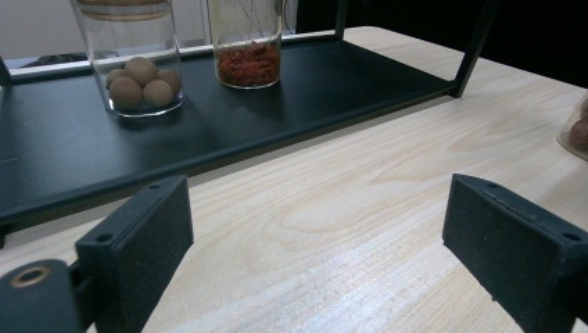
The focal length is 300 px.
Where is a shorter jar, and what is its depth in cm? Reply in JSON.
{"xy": [572, 136], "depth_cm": 23.9}
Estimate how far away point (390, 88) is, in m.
0.307
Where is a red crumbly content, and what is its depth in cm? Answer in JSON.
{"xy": [247, 63], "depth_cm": 27.4}
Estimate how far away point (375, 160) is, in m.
0.221
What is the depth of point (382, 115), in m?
0.277
